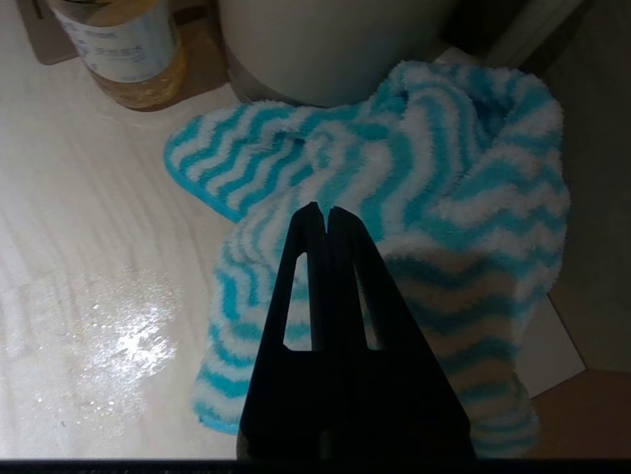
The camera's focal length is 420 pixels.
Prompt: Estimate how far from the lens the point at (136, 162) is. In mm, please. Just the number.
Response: 298

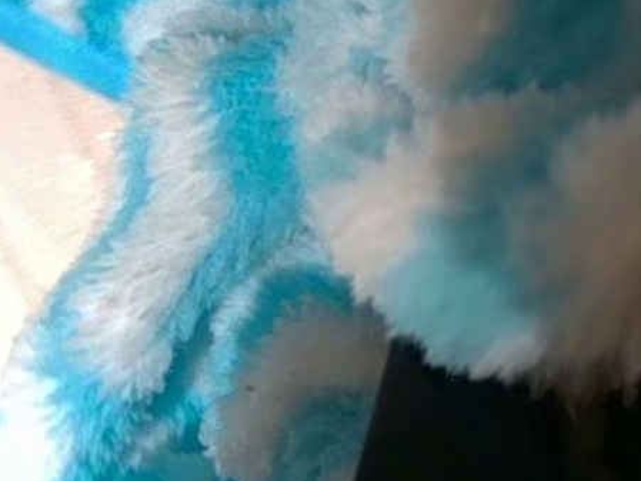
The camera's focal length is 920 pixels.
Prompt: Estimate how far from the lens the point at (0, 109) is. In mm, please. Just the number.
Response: 173

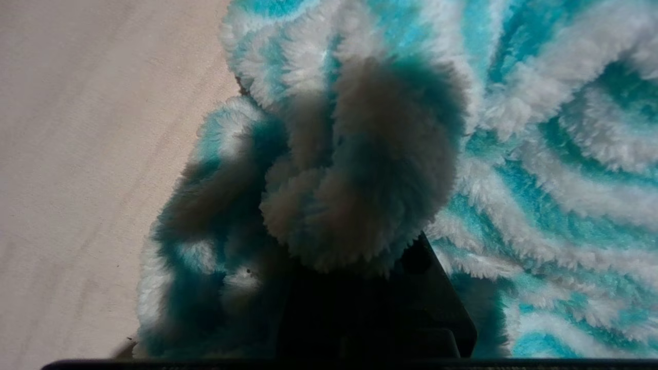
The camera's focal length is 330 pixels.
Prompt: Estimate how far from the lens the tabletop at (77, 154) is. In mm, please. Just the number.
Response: 93

